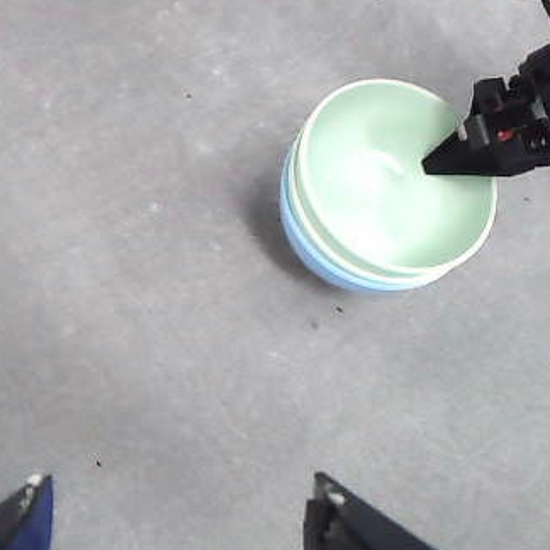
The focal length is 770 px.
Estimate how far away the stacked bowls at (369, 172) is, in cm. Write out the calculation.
True size ~ 14.6 cm
Edge pixels: (327, 97), (430, 280)
Apparent size = sqrt((430 - 327)**2 + (280 - 97)**2) = 210 px
Distance = focal length * true size / apparent size = 770 * 14.6 / 210 = 53.5 cm
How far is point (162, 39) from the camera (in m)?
0.710
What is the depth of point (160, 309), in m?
0.582
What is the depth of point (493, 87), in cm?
49.7
